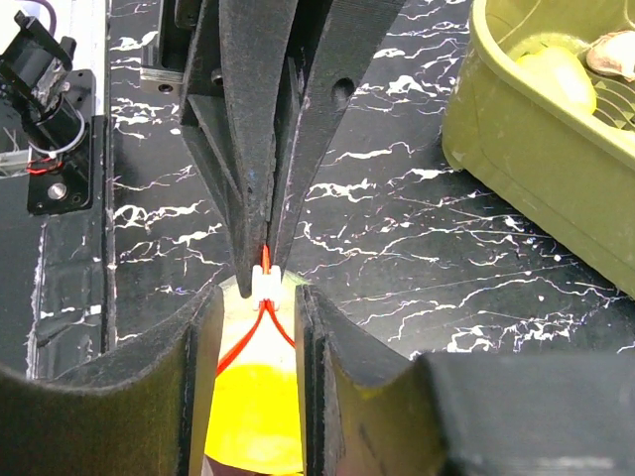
When you look at this picture and think about how far things are from the camera, which would you say is nearer, the point at (151, 206) or the point at (473, 55)? point at (473, 55)
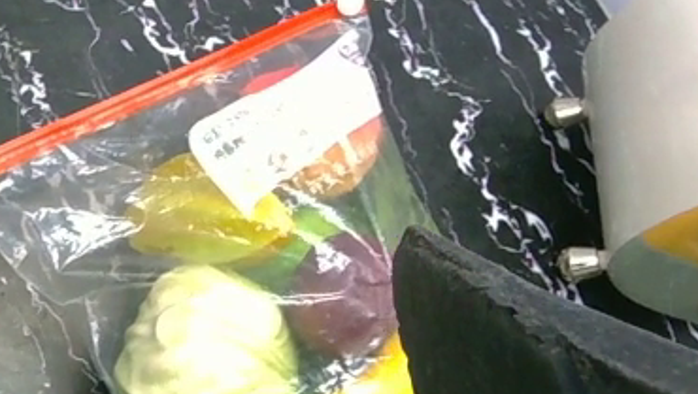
When you look at this picture and think about how far things are from the camera, which would you say is nearer, the point at (634, 185) or the point at (191, 180)? point at (191, 180)
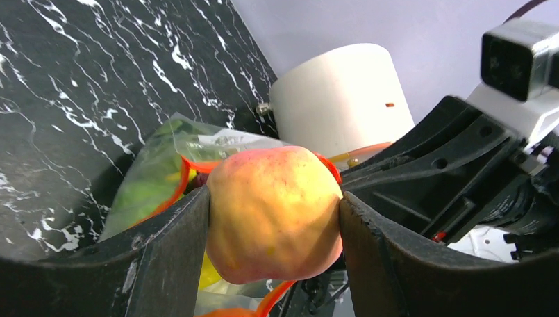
When you look at this picture and think about how far things are from the camera, which would you say is nearer, the point at (114, 287) or the point at (318, 239)? point at (114, 287)
